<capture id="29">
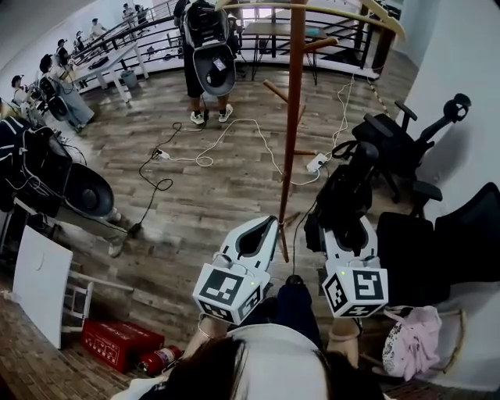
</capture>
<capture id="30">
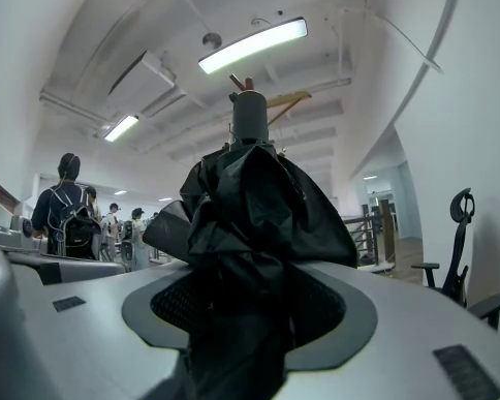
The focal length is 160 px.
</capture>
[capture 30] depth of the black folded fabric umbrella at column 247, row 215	9.4 cm.
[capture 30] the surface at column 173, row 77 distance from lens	142.6 cm.
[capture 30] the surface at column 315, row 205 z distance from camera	10.2 cm.
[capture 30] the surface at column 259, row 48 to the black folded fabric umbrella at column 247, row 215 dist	180.9 cm.
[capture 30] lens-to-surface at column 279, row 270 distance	9.3 cm.
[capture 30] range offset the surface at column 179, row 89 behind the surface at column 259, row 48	39.7 cm.
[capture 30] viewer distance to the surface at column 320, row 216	10.1 cm.
